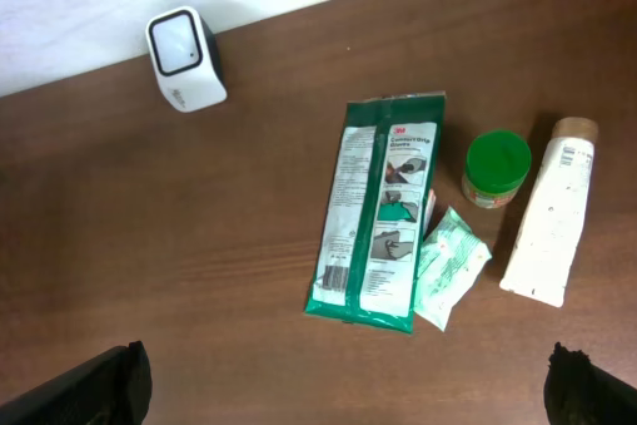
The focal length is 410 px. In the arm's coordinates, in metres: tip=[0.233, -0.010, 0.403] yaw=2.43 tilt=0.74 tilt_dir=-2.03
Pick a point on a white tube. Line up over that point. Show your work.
White tube: at (536, 275)
Spot straight below the gripper: (413, 349)
Error right in the image ~ 0.139 m
Error up in the image ~ 0.082 m
Image right, in the arm's axes = (cos(yaw), sin(yaw)) = (cos(2.43), sin(2.43)) = (-0.757, 0.653)
Image up, in the arm's axes = (-sin(yaw), cos(yaw)) = (-0.653, -0.757)
Move = error right * image right + error up * image up = 0.139 * (-0.757, 0.653) + 0.082 * (-0.653, -0.757) = (-0.159, 0.029) m
Goal = tip + move = (0.233, -0.010) + (-0.159, 0.029) = (0.074, 0.019) m
Length of the move = sqrt((-0.159)**2 + 0.029**2) = 0.162 m
Lined up already (within 0.02 m)? 0.162 >= 0.02, so no
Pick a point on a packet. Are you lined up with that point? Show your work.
Packet: at (363, 277)
Spot straight below the gripper: (413, 349)
Error right in the image ~ -0.055 m
Error up in the image ~ 0.083 m
Image right, in the arm's axes = (cos(yaw), sin(yaw)) = (cos(2.43), sin(2.43)) = (-0.757, 0.653)
Image up, in the arm's axes = (-sin(yaw), cos(yaw)) = (-0.653, -0.757)
Move = error right * image right + error up * image up = -0.055 * (-0.757, 0.653) + 0.083 * (-0.653, -0.757) = (-0.013, -0.099) m
Goal = tip + move = (0.233, -0.010) + (-0.013, -0.099) = (0.220, -0.109) m
Length of the move = sqrt((-0.013)**2 + (-0.099)**2) = 0.100 m
Lined up (within 0.02 m)? 0.100 >= 0.02, so no
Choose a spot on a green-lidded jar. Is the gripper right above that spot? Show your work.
Green-lidded jar: at (499, 157)
Spot straight below the gripper: (413, 349)
Error right in the image ~ 0.104 m
Error up in the image ~ 0.201 m
Image right, in the arm's axes = (cos(yaw), sin(yaw)) = (cos(2.43), sin(2.43)) = (-0.757, 0.653)
Image up, in the arm's axes = (-sin(yaw), cos(yaw)) = (-0.653, -0.757)
Move = error right * image right + error up * image up = 0.104 * (-0.757, 0.653) + 0.201 * (-0.653, -0.757) = (-0.210, -0.084) m
Goal = tip + move = (0.233, -0.010) + (-0.210, -0.084) = (0.023, -0.094) m
Length of the move = sqrt((-0.210)**2 + (-0.084)**2) = 0.226 m
Lined up (within 0.02 m)? 0.226 >= 0.02, so no
